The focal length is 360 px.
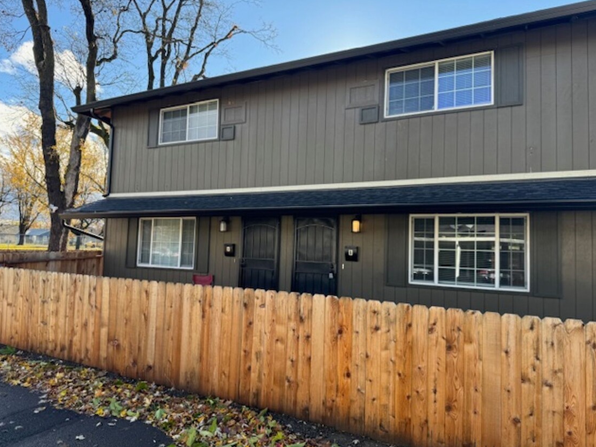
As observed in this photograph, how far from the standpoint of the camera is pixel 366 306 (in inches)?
132

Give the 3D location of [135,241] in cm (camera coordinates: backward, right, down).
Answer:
(-931, -418, 46)

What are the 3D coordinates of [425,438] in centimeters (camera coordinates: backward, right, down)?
(-303, 108, 181)

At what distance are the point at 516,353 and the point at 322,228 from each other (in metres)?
4.77

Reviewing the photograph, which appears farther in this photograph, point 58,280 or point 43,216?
point 43,216

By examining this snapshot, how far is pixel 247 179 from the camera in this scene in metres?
8.17

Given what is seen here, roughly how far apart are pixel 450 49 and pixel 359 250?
3957mm

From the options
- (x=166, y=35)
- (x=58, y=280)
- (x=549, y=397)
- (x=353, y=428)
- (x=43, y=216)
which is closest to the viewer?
(x=549, y=397)

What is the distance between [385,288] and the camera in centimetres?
662

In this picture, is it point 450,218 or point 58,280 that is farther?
point 450,218

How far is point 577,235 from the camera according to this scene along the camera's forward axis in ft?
17.7

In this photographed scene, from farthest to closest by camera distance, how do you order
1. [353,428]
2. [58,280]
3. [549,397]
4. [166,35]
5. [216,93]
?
[166,35], [216,93], [58,280], [353,428], [549,397]

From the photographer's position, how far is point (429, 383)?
306cm

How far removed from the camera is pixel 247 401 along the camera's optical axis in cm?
376

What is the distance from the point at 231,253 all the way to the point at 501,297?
5331mm

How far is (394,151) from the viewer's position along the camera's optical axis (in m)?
6.79

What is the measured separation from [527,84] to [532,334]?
190 inches

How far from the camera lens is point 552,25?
5.76 meters

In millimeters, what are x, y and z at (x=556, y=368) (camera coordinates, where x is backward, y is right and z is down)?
(-2708, 1950, 1090)

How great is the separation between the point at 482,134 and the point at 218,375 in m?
5.55

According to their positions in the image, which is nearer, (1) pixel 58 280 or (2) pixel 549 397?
(2) pixel 549 397

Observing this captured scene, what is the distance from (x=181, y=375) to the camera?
4.12 metres

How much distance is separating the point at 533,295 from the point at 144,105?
31.7ft
